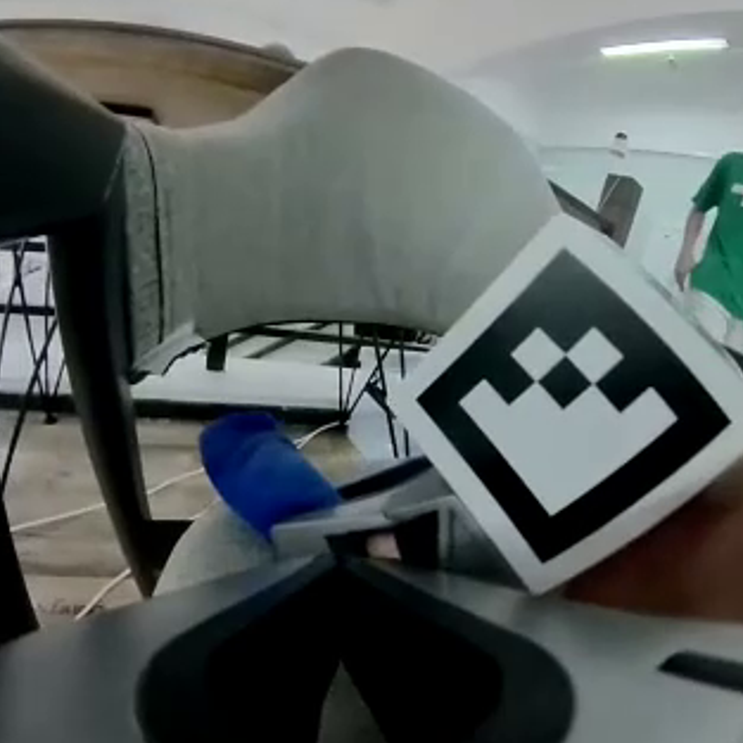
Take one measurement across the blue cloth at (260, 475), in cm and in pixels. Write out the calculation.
True size ~ 5.0 cm
Edges: (227, 505), (293, 447)
Size in the image = sqrt((293 - 227)**2 + (505 - 447)**2) = 88 px
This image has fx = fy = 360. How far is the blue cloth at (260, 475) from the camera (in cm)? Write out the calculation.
Depth = focal length * true size / size in the image = 360 * 5.0 / 88 = 20.5 cm
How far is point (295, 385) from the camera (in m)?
1.14
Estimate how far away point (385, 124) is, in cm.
26.8
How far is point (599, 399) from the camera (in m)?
0.07
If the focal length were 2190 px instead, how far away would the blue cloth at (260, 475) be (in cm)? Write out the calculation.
Depth = focal length * true size / size in the image = 2190 * 5.0 / 88 = 124.4 cm
